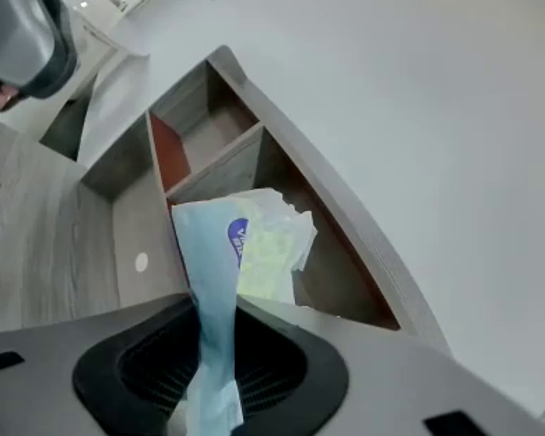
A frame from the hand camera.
What distance separates the wrapper located at <220, 305> from the camera? Give it in centimetres.
Maybe 9.6 centimeters.
Quick check: how far is the spot at <213, 18> from the spot at <76, 194>? Give it in centimetres.
~104.1 centimeters
Can you tell how far the white round sticker located at <141, 263> is from the camera? Give it in centimetres.
Estimated at 47.0 centimeters.
What is the distance between the camera and the spot at <153, 210>? Give it in centimetres.
Approximately 50.5 centimeters.
Which of the spot at <190, 18> and the spot at <76, 194> is at the front, depth-wise?
The spot at <76, 194> is closer.
